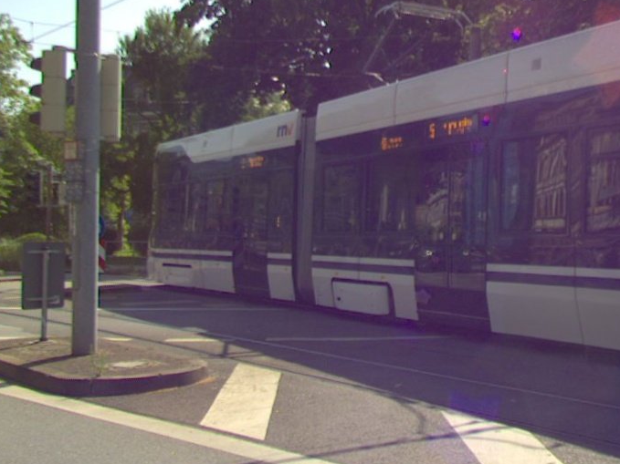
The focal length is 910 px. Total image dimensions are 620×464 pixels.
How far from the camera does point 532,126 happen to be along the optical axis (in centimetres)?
1034

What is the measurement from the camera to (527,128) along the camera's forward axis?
1042cm

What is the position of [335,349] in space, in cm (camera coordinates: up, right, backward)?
(-151, 37, -1218)

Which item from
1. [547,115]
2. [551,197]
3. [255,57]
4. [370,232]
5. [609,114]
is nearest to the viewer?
[609,114]

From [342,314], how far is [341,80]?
1063 inches

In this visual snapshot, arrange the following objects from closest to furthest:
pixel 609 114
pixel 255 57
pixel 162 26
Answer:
pixel 609 114
pixel 255 57
pixel 162 26

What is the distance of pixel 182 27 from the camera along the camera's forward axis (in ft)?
138

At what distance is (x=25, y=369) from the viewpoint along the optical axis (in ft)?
32.4

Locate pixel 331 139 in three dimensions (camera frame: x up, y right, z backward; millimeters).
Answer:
(1497, 404, -15237)

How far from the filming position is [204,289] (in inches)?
808

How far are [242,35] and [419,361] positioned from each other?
121 ft

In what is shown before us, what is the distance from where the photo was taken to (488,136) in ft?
37.3

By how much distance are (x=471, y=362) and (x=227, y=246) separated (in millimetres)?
13415

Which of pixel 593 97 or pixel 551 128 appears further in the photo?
pixel 551 128

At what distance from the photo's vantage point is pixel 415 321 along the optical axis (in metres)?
12.8

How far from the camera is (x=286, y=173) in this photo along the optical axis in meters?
16.9

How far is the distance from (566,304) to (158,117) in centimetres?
6216

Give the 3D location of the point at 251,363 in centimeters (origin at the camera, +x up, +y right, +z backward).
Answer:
(-150, -65, -1101)

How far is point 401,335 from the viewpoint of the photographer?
44.8ft

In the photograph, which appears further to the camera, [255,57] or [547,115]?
[255,57]

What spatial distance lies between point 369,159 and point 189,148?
8.45m

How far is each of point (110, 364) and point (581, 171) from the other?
691 cm

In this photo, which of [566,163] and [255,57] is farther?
[255,57]
